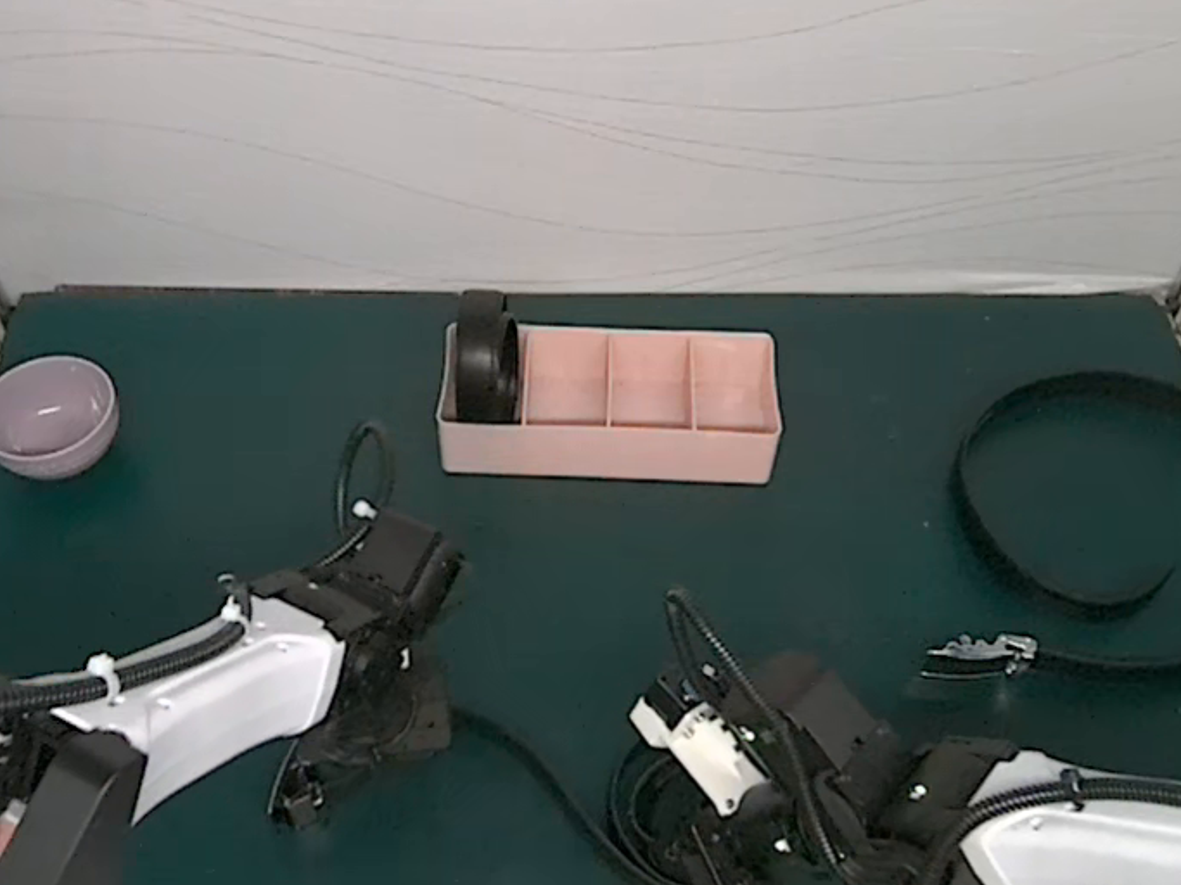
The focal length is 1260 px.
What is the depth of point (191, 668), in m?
0.573
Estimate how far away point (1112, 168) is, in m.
1.178
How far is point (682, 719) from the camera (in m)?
0.787
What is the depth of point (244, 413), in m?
1.090
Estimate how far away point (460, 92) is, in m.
1.101
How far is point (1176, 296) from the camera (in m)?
1.264
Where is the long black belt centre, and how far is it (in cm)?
(486, 356), 102.9 cm
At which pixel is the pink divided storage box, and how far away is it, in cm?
(697, 407), 114.8 cm
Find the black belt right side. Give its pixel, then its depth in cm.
(951, 654), 95.5 cm
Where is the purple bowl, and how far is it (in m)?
(45, 417), 1.099 m
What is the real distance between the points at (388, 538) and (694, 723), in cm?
22.4
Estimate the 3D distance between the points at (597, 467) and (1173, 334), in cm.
59.9
